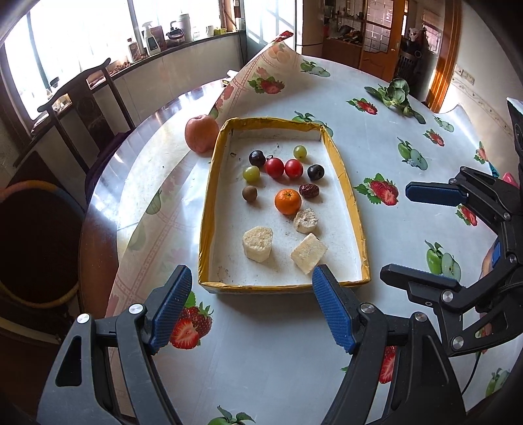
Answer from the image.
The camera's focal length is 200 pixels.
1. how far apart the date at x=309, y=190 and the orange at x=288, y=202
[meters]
My estimate is 0.045 meters.
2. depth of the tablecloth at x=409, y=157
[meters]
0.334 meters.
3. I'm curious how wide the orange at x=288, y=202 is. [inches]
I'd say 1.4 inches.
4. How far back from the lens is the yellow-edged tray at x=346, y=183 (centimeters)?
About 25.8 centimeters.
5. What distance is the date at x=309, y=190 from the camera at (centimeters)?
Looks like 27.4 centimeters.
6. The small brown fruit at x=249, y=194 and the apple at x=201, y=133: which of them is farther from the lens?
The apple is further.
